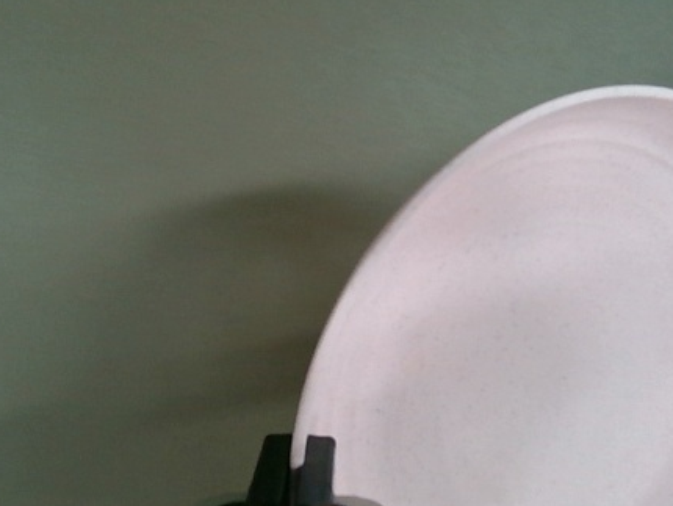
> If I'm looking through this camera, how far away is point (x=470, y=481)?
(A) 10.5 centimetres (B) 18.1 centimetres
(B) 18.1 centimetres
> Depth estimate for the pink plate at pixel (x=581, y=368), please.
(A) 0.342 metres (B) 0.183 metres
(B) 0.183 metres
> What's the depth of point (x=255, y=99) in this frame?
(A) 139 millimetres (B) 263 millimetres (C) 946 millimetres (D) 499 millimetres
(B) 263 millimetres
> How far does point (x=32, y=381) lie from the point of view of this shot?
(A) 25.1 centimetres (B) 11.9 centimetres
(A) 25.1 centimetres
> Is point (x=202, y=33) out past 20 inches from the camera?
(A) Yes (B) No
(B) No
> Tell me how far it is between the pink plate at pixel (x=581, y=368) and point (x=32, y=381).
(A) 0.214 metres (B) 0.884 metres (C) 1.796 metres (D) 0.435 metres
(A) 0.214 metres
